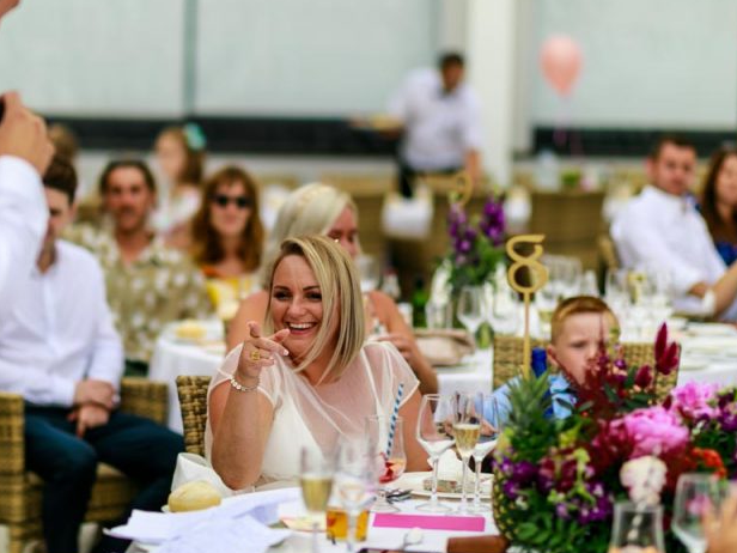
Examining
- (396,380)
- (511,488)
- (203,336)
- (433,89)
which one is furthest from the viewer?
(433,89)

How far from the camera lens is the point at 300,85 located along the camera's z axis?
2109 cm

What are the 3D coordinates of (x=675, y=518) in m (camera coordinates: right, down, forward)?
(0.43, 0.34, 3.61)

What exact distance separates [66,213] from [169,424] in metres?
0.81

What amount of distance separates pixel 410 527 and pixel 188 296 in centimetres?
520

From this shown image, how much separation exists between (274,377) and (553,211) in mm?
10934

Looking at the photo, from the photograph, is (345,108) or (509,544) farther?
(345,108)

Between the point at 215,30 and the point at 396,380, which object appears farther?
the point at 215,30

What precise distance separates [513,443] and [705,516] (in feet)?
2.08

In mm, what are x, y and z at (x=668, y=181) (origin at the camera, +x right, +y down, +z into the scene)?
(1429, -453, 12222)

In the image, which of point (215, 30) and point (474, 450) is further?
point (215, 30)

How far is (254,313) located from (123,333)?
257 centimetres

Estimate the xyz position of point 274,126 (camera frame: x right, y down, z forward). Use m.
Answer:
(-0.77, -1.23, 20.94)

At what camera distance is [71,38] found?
796 inches

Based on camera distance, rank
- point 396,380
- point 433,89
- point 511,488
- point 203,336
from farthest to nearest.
point 433,89
point 203,336
point 396,380
point 511,488

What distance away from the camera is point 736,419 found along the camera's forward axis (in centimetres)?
415

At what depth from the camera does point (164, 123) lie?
67.5 ft

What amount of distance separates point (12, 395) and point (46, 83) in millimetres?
13050

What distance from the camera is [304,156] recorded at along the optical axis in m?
21.1

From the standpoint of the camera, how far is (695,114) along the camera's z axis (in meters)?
22.4

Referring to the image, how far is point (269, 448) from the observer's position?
5542mm

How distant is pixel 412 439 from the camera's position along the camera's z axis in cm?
588

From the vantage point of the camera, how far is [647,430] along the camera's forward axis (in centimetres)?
395
